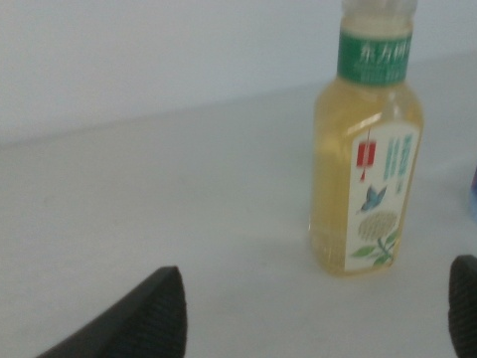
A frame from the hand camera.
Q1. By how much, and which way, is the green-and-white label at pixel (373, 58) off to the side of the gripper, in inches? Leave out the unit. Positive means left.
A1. -1.2

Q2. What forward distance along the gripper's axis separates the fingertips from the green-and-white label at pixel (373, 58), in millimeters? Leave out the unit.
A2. 141

